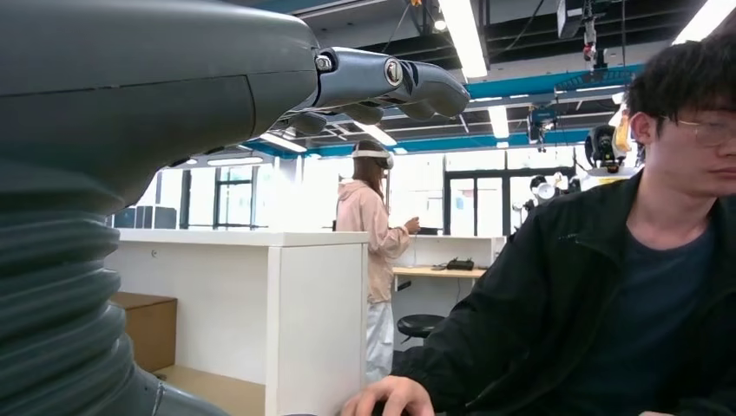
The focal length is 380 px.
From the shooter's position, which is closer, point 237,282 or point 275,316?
point 275,316

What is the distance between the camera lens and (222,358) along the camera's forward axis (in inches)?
27.22

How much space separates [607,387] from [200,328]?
2.481ft

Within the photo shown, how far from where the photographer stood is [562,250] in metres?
0.70

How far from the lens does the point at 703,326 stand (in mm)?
606

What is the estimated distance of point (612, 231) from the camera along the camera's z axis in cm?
67.4

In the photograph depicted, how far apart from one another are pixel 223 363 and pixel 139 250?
306mm

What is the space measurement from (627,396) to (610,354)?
78 millimetres

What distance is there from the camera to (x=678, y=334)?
2.054 ft

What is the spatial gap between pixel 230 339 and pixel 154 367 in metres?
0.16

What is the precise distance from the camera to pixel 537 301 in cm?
69.5

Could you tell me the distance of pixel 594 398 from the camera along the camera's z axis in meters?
0.67

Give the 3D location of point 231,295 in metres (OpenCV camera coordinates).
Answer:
(-0.251, 0.154, 0.684)

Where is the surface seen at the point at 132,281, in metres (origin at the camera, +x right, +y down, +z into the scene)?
(-0.501, 0.148, 0.790)

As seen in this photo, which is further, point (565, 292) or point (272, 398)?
point (565, 292)

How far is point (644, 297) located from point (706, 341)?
4.09 inches

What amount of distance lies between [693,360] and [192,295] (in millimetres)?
898

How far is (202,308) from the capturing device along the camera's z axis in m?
0.71

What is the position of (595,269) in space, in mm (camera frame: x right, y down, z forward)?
(409, 105, 671)

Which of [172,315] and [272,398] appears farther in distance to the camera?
[172,315]

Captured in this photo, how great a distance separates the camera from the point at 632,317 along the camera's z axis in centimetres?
65.0
